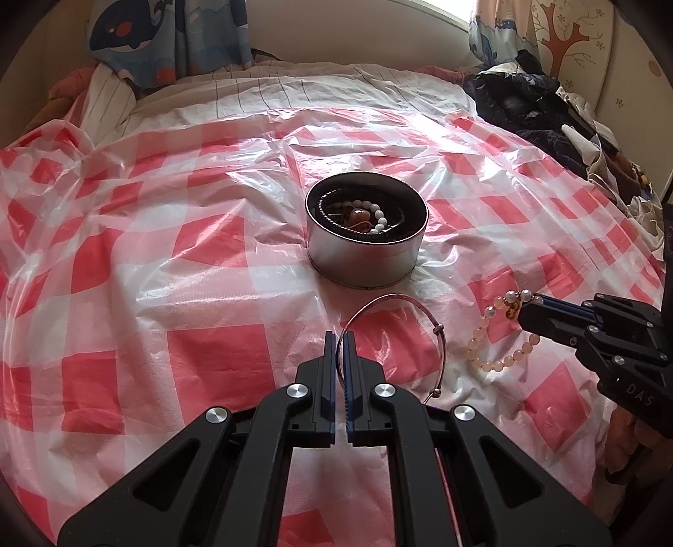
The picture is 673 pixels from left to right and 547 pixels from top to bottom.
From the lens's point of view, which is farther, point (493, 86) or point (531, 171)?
point (493, 86)

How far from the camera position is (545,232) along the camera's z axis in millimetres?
243

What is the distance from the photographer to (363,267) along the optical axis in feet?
0.60

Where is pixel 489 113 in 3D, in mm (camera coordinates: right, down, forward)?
(475, -492, 576)

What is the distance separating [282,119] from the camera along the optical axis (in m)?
0.36

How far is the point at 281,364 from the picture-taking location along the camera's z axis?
5.28 inches

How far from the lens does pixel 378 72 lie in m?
0.67

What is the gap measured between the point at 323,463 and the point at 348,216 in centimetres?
18.4

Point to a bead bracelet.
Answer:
(492,336)

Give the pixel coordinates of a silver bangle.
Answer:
(403,319)

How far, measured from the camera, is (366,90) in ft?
1.92

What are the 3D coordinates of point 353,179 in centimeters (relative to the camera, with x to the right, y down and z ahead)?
(1.7, -8.8, 22.8)

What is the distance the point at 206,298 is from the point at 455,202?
0.878 ft

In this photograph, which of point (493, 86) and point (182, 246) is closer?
point (182, 246)

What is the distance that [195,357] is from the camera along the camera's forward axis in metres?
0.12

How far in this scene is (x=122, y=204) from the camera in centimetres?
19.4

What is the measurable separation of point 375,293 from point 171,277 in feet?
0.47

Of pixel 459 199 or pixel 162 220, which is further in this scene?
pixel 459 199

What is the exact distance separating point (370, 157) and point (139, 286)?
29.8 centimetres
